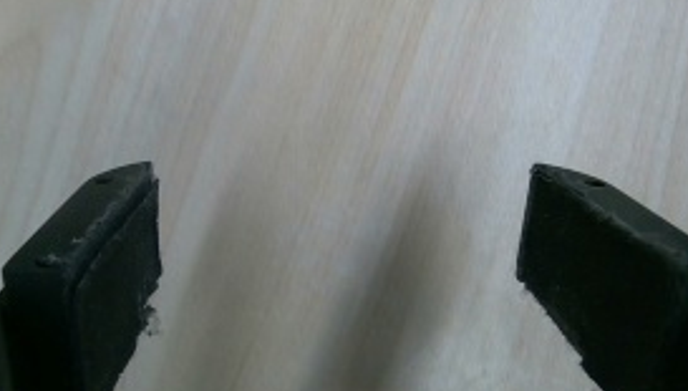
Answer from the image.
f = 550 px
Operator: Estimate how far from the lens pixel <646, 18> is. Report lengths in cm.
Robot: 13.8 centimetres.
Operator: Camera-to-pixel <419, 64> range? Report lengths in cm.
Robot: 13.1 centimetres.
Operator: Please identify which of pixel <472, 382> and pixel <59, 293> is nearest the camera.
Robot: Pixel <59, 293>.
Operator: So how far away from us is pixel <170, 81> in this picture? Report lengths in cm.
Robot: 12.5 centimetres.
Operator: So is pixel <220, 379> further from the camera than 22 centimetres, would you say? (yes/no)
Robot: No.
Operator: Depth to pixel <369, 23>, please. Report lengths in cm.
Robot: 13.1 centimetres.
